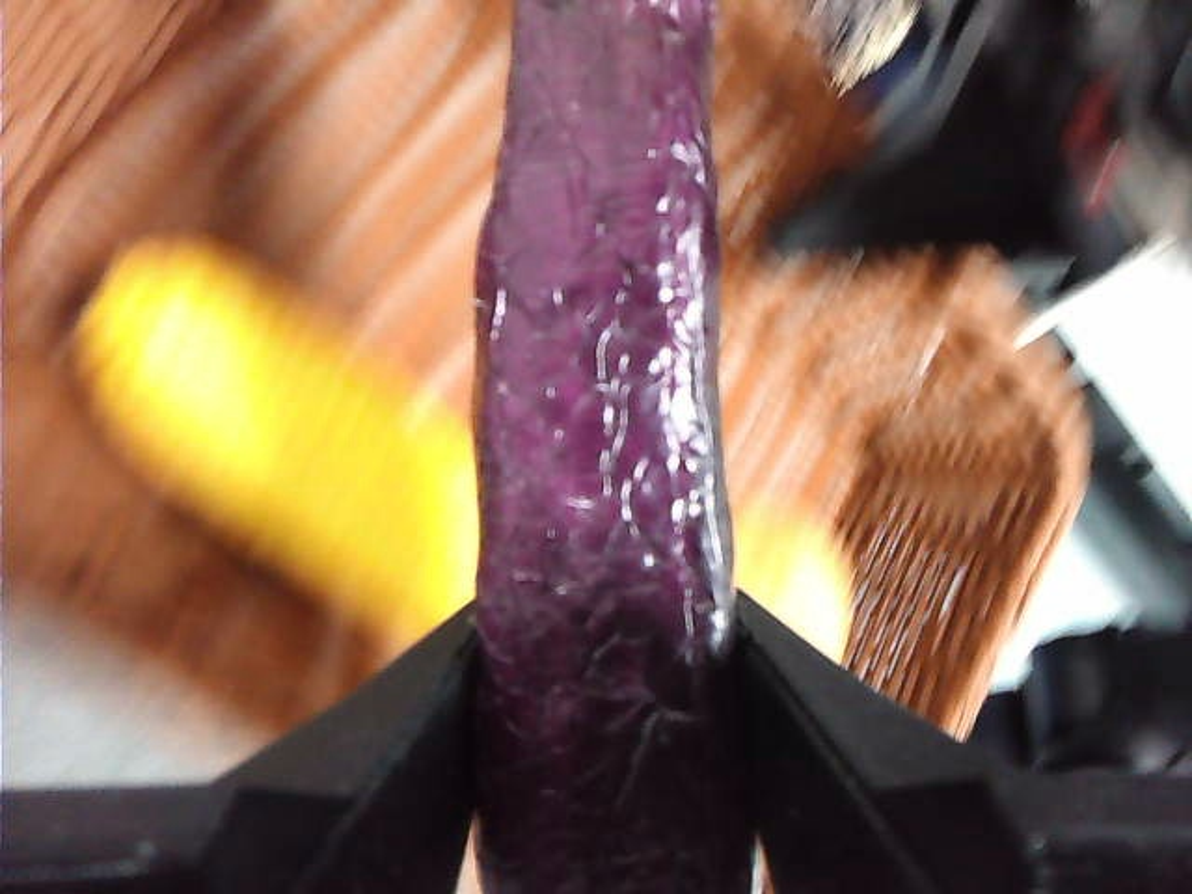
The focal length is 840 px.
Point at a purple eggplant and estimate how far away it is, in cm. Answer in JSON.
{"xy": [609, 772], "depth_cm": 9.3}
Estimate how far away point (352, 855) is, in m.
0.052
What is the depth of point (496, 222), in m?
0.106
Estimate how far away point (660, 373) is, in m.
0.099
